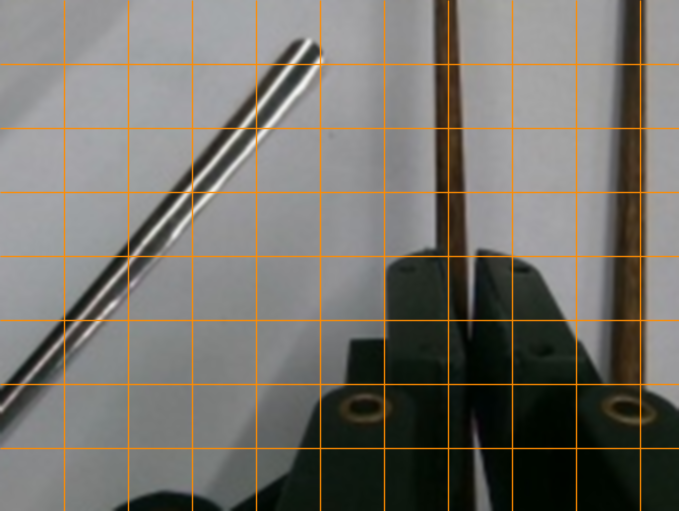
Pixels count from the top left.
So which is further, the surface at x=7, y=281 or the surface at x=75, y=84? the surface at x=75, y=84
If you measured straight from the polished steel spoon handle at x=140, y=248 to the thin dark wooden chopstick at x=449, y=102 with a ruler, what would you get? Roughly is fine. 78 millimeters
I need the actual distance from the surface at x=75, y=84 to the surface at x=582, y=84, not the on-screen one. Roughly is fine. 130 millimeters
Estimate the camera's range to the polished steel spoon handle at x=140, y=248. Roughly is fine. 143 millimeters
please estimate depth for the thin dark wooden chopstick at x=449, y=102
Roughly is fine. 153 millimeters
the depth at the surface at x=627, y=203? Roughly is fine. 149 millimeters
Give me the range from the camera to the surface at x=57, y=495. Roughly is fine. 120 millimeters
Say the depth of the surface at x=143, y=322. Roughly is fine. 136 millimeters
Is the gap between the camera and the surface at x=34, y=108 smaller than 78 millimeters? no
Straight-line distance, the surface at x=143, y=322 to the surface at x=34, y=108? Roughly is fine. 64 millimeters
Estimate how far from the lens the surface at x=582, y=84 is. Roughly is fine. 167 millimeters
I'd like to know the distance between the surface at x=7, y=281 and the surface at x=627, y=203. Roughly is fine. 139 millimeters
